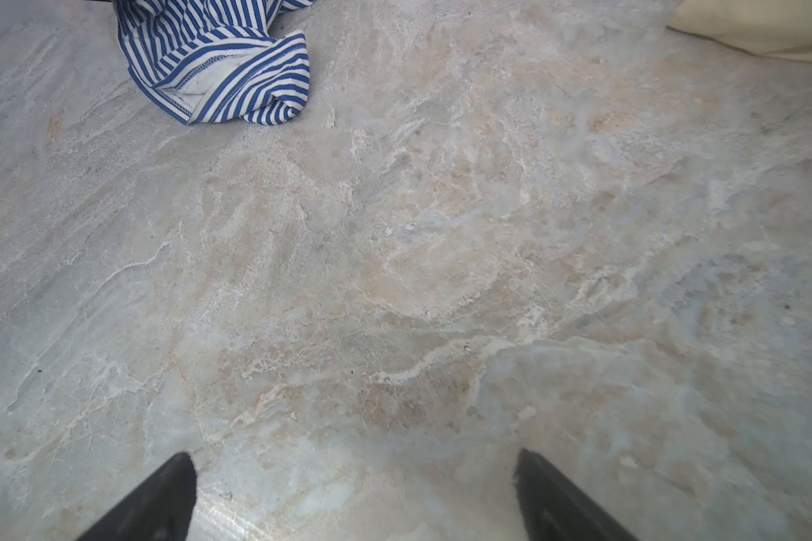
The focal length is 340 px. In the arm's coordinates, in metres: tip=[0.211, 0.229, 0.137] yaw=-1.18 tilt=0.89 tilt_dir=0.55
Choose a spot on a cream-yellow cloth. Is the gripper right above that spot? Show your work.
Cream-yellow cloth: pixel (715, 13)
Going straight down, the gripper lands at: (395, 450)
Gap right in the image ≈ 0.247 m
Gap up in the image ≈ 0.269 m
Image right, in the arm's axes = (cos(yaw), sin(yaw)) = (cos(-1.18), sin(-1.18)) = (0.381, -0.925)
Image up, in the arm's axes = (-sin(yaw), cos(yaw)) = (0.925, 0.381)
Move = gap right × image right + gap up × image up = 0.247 × (0.381, -0.925) + 0.269 × (0.925, 0.381) = (0.343, -0.126) m
Target = tip + move = (0.211, 0.229) + (0.343, -0.126) = (0.554, 0.103) m
Distance to move = √(0.343² + (-0.126)²) = 0.365 m
Lined up (within 0.02 m)? 0.365 ≥ 0.02, so no
